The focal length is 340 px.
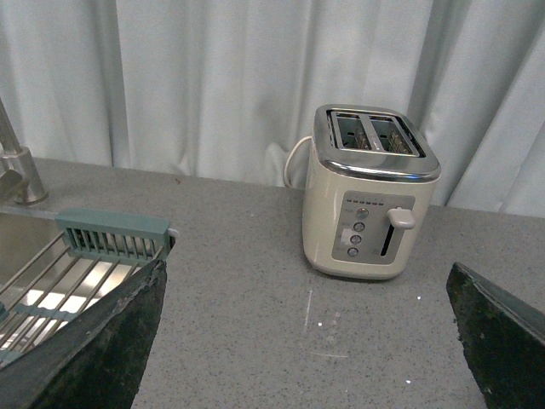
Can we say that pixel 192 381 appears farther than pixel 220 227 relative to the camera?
No

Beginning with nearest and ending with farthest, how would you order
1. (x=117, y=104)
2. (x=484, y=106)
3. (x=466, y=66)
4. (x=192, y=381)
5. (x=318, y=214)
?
(x=192, y=381) < (x=318, y=214) < (x=466, y=66) < (x=484, y=106) < (x=117, y=104)

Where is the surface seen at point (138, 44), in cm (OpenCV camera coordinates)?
(-22.2, -27.3, 55.8)

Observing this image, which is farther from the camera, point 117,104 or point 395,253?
point 117,104

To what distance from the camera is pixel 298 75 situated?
58.5cm

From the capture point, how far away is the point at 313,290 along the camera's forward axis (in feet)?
1.52

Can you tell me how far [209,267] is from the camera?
0.49m

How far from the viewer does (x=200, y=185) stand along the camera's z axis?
0.68 m

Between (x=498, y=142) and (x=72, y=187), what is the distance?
769mm

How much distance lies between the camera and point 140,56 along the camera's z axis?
569 mm

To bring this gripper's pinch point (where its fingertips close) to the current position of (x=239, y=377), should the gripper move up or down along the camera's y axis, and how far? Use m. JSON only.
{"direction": "down", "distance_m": 0.160}

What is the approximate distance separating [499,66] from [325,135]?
0.33 meters

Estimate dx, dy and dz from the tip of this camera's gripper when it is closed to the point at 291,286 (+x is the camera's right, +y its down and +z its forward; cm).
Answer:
(1.6, 8.8, 36.5)

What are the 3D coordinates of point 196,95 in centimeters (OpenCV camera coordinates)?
(-13.8, -20.6, 61.5)

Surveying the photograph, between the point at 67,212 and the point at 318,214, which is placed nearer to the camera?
the point at 318,214

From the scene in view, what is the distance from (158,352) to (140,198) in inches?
12.87

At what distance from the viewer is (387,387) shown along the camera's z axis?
0.36 metres

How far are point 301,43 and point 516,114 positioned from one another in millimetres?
366

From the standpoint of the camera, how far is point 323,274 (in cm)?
48.8

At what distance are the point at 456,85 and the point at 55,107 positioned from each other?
2.347 ft

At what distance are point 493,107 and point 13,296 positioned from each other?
0.81 m

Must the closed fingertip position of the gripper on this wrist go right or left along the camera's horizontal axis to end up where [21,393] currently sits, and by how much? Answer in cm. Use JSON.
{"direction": "left", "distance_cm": 5.1}

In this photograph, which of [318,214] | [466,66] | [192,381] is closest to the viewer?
[192,381]

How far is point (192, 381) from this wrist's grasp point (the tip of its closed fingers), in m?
0.31

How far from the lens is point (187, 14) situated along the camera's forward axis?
54.9cm

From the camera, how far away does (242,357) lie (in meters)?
0.38

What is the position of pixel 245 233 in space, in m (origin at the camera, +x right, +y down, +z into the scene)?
(-0.044, 0.039, 0.560)
